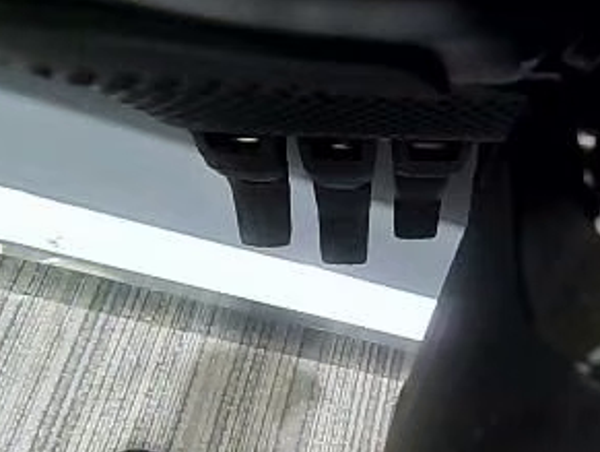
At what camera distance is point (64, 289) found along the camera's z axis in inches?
24.10

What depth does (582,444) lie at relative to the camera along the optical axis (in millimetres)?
57

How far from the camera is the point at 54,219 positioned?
1.751 ft

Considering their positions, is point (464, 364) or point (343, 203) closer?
point (464, 364)

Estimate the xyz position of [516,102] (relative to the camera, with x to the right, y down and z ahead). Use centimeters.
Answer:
(2.4, -1.4, 6.7)

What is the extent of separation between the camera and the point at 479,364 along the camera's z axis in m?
0.064

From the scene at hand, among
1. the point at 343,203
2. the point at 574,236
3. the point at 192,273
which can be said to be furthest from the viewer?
the point at 192,273

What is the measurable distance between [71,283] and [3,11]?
586 millimetres

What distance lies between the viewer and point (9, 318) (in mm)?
596

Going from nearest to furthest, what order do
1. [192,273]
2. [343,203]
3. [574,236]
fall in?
[574,236]
[343,203]
[192,273]

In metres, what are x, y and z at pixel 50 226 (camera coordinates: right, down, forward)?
(-0.191, 0.001, 0.535)

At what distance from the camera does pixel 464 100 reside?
68 mm

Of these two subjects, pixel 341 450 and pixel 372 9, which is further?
pixel 341 450

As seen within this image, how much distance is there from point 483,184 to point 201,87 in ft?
0.107

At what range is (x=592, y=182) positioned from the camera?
0.054m

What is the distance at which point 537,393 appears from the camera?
58mm

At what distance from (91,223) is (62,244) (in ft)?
0.095

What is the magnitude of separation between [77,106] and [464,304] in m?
0.530

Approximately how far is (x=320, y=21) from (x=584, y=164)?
0.027 meters

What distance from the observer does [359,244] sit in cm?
17.1

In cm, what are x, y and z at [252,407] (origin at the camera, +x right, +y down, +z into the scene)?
(-4.2, 16.8, 58.6)

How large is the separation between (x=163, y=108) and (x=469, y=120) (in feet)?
0.117

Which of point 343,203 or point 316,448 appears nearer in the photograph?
point 343,203
